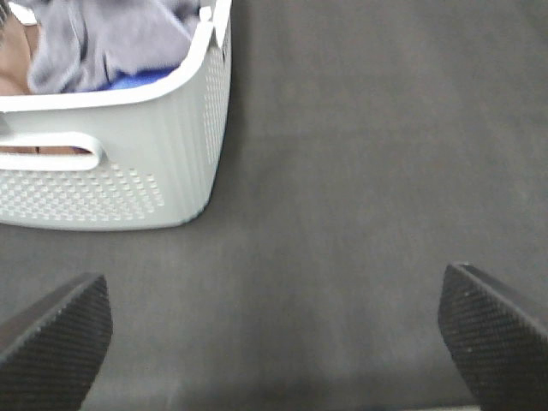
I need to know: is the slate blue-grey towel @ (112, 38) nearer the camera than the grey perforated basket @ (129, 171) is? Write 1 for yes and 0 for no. 0
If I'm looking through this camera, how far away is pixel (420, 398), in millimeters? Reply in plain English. Pixel (420, 398) is at a depth of 336 millimeters.
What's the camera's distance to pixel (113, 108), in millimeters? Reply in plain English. Pixel (113, 108) lies at roughly 245 millimeters from the camera.
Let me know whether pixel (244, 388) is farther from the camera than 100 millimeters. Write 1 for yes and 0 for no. 1
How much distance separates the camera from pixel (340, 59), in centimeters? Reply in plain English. The z-distance from the camera to pixel (340, 59) is 54.3 centimeters.
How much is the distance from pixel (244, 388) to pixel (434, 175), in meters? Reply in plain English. Going straight from pixel (244, 388) to pixel (434, 175) covers 0.283 meters.
